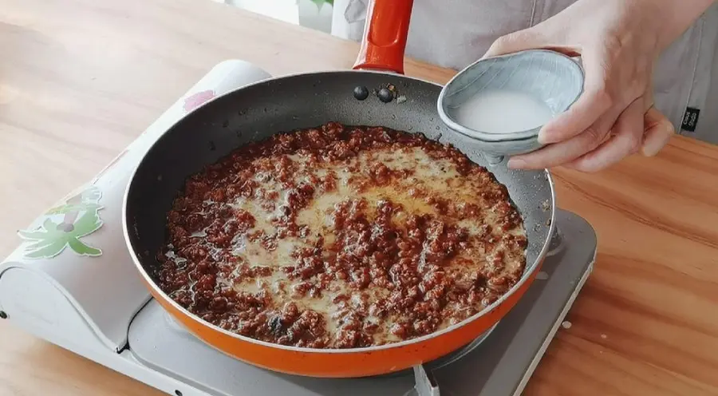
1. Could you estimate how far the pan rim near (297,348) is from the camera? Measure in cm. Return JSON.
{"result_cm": 61.9}
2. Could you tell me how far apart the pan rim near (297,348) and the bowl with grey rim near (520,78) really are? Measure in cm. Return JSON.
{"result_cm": 23.1}
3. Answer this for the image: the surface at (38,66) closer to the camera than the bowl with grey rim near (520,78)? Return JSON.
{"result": false}
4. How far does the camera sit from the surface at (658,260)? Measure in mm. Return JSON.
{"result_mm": 777}
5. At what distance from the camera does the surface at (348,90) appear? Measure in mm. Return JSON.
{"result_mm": 839}
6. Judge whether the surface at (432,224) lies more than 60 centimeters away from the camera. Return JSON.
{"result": true}
